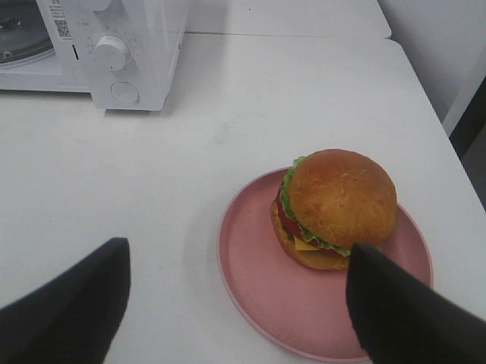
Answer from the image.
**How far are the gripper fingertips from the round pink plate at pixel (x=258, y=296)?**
About 24.1 centimeters.

